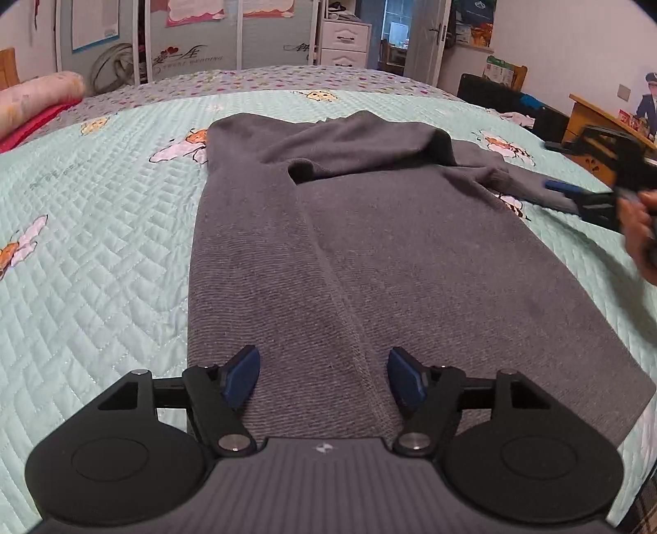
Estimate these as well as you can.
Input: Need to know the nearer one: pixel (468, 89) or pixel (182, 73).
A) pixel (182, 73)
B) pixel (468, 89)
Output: B) pixel (468, 89)
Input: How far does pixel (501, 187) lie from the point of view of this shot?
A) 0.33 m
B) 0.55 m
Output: A) 0.33 m
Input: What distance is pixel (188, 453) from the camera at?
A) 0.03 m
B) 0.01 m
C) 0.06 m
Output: C) 0.06 m
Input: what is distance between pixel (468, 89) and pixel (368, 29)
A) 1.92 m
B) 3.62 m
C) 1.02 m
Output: C) 1.02 m
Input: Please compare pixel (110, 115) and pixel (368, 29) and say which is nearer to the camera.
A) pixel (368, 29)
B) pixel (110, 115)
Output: B) pixel (110, 115)
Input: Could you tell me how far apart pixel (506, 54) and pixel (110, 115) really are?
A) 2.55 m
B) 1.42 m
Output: A) 2.55 m
